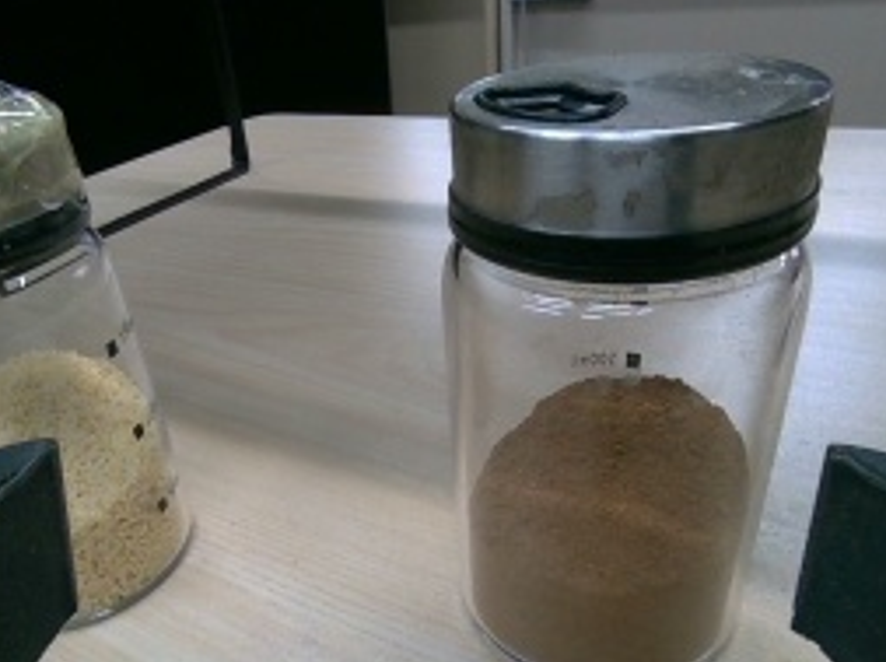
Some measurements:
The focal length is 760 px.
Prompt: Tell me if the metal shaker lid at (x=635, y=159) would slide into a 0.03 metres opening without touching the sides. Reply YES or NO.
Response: NO

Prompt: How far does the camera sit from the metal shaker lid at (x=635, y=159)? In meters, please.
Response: 0.097

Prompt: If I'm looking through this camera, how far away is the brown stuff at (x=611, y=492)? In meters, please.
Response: 0.124

